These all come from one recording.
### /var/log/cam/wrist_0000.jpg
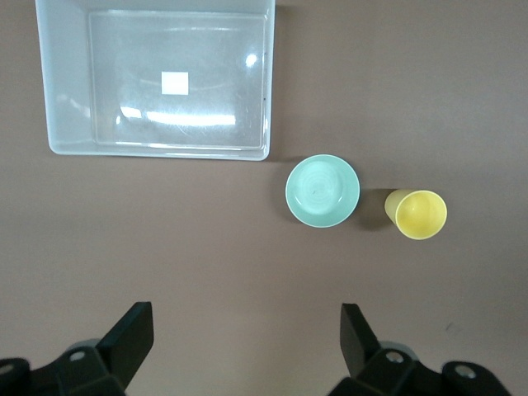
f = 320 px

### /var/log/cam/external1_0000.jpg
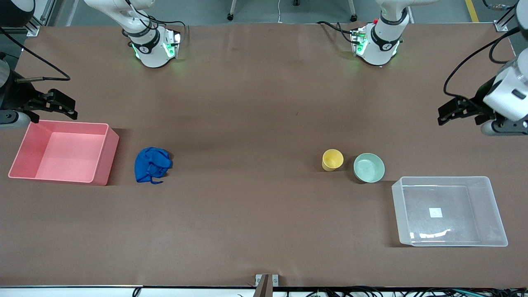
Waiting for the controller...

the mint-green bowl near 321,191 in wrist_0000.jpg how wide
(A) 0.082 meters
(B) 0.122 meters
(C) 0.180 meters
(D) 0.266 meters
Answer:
(B) 0.122 meters
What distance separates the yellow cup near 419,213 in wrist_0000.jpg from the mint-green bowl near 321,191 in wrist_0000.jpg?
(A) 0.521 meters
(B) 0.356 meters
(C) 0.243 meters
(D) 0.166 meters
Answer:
(D) 0.166 meters
